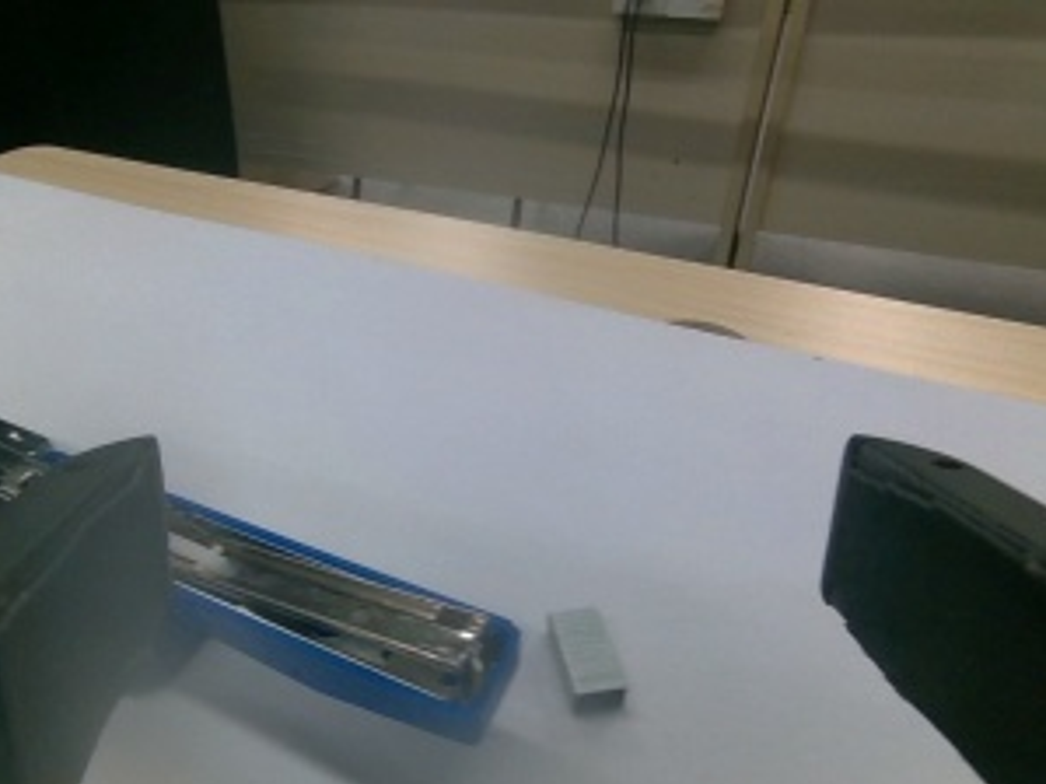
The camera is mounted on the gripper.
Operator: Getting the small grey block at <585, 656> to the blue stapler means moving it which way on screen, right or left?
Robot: left
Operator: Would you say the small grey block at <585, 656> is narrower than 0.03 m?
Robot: yes
